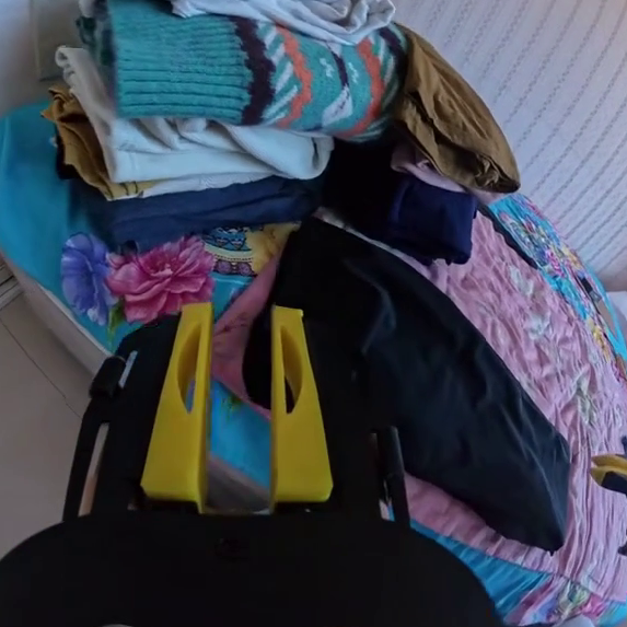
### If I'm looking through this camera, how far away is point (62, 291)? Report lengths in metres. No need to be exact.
0.35 metres

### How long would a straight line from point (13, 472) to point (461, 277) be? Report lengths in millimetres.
1365 millimetres

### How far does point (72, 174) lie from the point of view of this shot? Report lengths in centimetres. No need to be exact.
31 centimetres

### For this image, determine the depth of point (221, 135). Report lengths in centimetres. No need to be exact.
31 centimetres

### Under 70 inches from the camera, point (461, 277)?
yes

